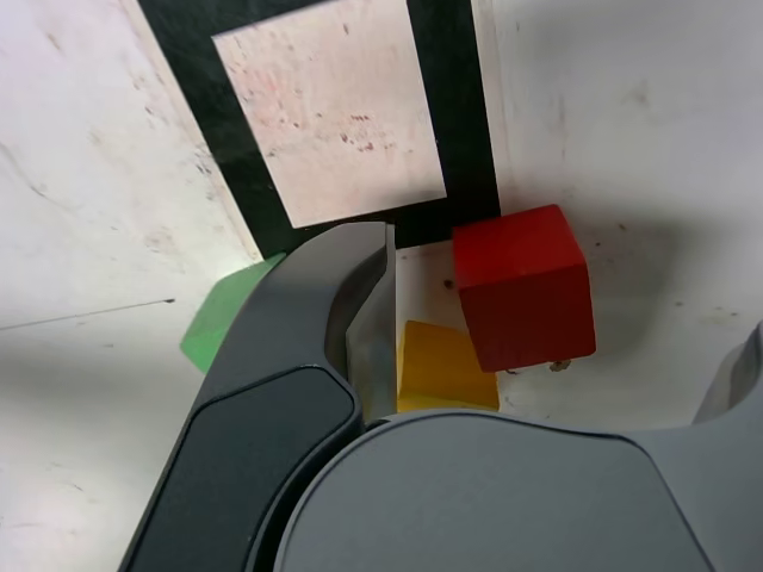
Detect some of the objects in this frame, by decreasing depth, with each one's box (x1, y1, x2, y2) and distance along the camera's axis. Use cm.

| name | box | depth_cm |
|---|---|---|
| yellow block | [398, 322, 500, 412] | 18.7 |
| green block | [180, 254, 285, 373] | 17.4 |
| red cube | [453, 205, 596, 372] | 13.4 |

